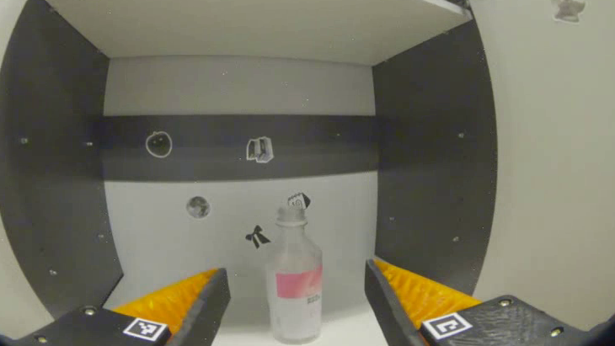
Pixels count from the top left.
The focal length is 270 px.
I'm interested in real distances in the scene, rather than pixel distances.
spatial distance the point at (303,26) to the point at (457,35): 22.2 cm.
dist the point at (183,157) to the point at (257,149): 12.5 cm.
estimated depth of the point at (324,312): 36.2 cm.
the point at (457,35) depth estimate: 28.7 cm.
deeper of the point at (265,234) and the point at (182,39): The point at (265,234).
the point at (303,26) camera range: 31.5 cm.
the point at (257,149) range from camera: 44.3 cm.
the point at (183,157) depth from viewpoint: 40.5 cm.
